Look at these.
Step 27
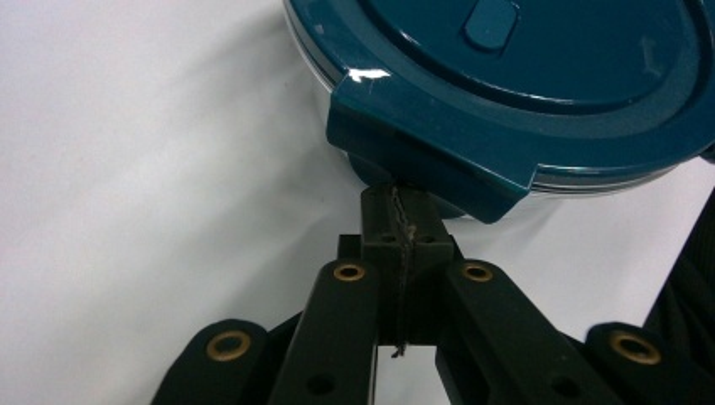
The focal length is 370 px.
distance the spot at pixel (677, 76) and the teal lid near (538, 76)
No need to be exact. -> 4 cm.
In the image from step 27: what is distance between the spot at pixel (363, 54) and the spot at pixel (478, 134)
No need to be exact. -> 3 cm.
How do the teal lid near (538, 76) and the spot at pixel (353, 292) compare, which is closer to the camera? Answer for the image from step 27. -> The spot at pixel (353, 292).
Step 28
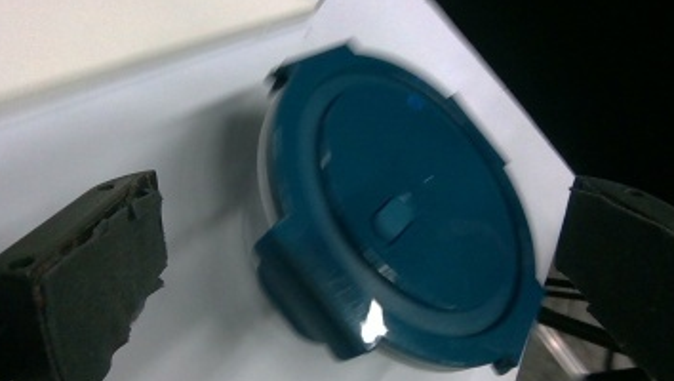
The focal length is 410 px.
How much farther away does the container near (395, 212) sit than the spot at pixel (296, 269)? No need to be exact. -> 3 cm.
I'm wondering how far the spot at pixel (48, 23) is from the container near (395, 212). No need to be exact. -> 17 cm.
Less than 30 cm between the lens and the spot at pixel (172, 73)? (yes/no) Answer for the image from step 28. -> Yes.
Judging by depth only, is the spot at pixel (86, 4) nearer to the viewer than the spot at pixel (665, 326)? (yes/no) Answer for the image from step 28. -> No.
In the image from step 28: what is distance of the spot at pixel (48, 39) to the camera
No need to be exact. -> 17 cm.
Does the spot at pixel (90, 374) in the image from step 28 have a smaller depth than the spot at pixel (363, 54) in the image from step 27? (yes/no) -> Yes.
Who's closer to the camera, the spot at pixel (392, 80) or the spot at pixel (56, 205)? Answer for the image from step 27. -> The spot at pixel (392, 80).
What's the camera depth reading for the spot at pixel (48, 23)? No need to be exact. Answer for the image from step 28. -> 17 cm.
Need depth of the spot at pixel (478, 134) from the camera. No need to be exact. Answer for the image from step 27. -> 9 cm.
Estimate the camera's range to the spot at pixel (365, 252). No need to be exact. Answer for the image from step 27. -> 8 cm.
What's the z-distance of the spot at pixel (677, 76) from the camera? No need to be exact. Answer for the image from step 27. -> 10 cm.
